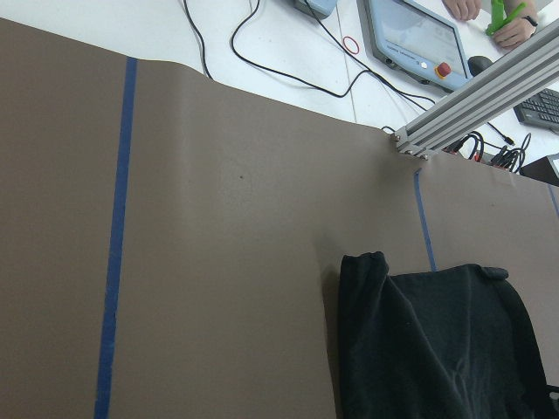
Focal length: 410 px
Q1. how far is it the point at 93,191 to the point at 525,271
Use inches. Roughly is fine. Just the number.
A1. 25

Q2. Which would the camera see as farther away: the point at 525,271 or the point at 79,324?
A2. point at 525,271

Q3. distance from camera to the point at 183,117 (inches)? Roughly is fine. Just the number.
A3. 17

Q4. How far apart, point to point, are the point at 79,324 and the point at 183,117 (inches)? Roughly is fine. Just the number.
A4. 9

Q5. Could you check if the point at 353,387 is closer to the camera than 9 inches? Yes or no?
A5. No.

